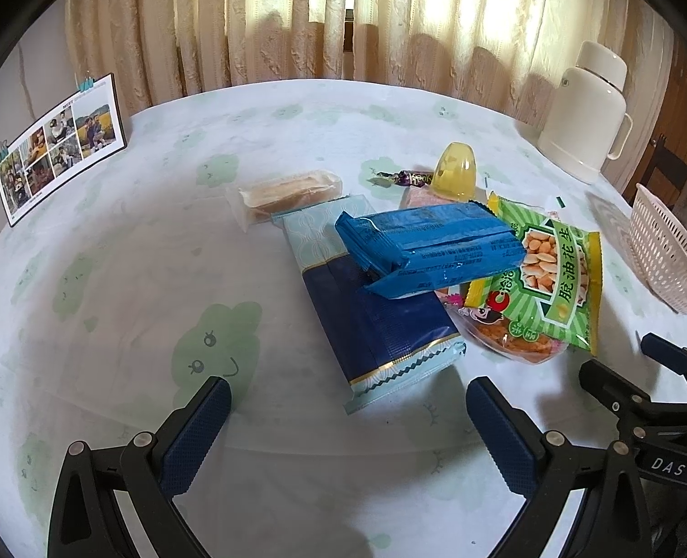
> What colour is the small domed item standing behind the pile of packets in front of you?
Translucent yellow
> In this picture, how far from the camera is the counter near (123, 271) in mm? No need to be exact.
149
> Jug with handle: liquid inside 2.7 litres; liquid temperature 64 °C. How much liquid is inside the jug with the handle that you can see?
The jug with the handle has 2.7 litres of liquid inside.
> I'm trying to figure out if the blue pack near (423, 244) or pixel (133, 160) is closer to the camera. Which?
blue pack near (423, 244)
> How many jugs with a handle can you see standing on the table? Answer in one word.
One
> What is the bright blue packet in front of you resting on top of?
The bright blue packet is resting on top of other packaged items, including a dark blue packet with light blue ends.
